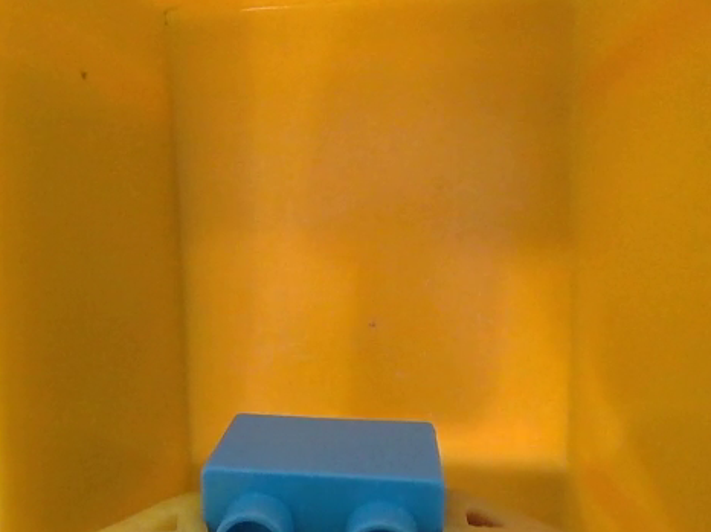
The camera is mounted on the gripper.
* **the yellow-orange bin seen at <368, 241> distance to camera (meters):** 0.15
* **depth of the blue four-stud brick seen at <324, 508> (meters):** 0.07
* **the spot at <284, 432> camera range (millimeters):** 86
